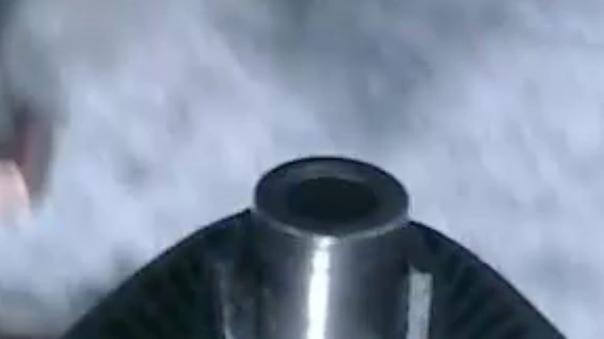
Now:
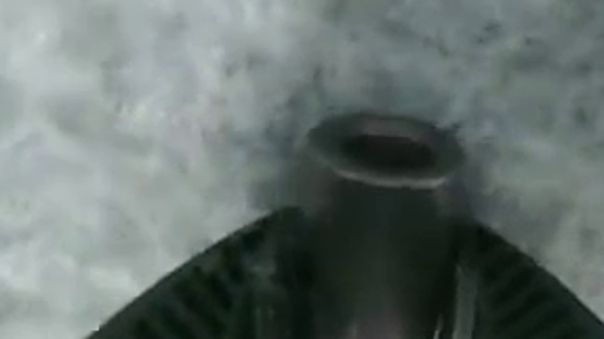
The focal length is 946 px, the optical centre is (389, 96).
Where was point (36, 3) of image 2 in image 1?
out of view
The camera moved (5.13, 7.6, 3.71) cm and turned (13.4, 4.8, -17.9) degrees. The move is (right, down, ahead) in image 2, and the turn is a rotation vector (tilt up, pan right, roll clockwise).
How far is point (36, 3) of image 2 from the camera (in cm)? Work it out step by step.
In image 1: out of view, so can't triangulate
Depth by eye ≈ 11.1 cm
